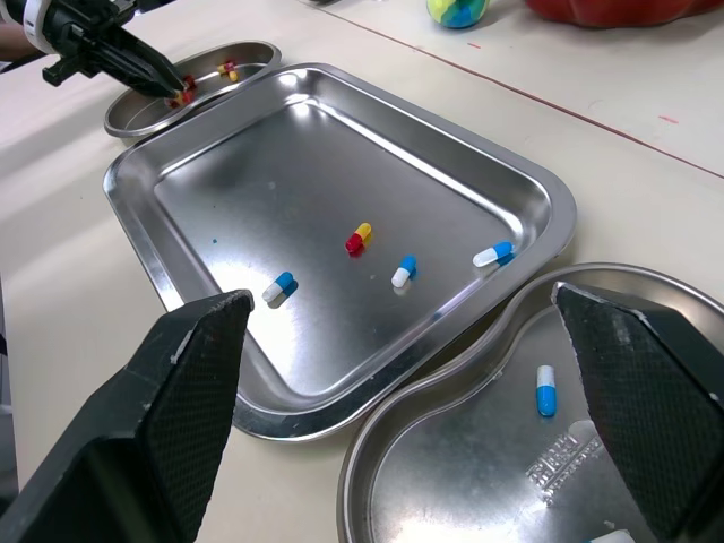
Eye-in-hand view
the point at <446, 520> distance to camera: 0.16 m
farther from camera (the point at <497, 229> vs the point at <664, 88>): the point at <664, 88>
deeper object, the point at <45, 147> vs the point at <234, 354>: the point at <45, 147>
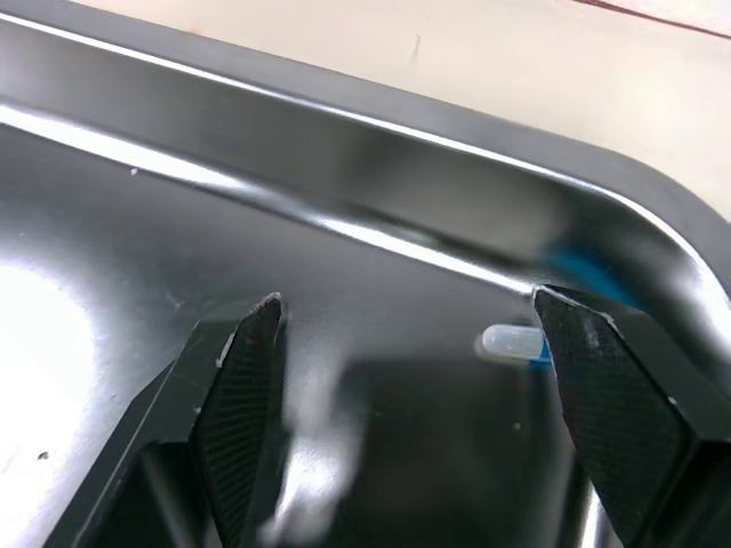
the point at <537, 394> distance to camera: 0.10 m
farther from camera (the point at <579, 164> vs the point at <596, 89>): the point at <596, 89>
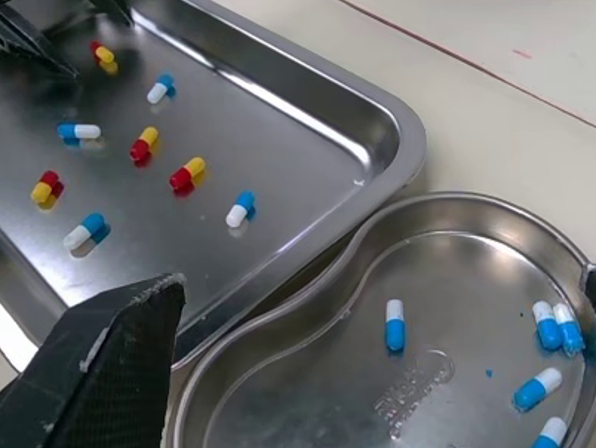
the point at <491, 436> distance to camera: 0.20 m
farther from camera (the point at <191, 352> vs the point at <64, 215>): the point at <64, 215>
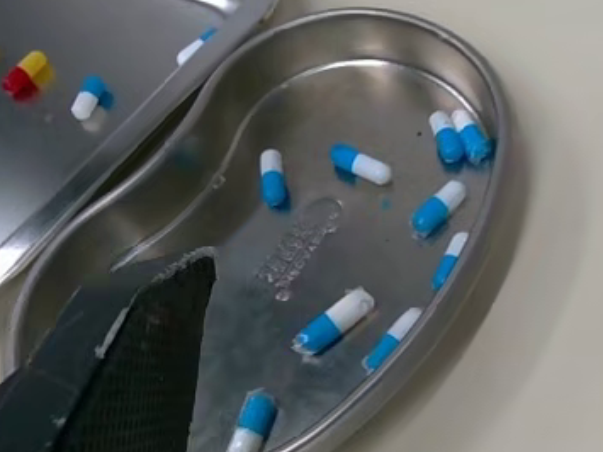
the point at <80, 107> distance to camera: 0.27 m
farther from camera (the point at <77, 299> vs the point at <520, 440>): the point at <520, 440>
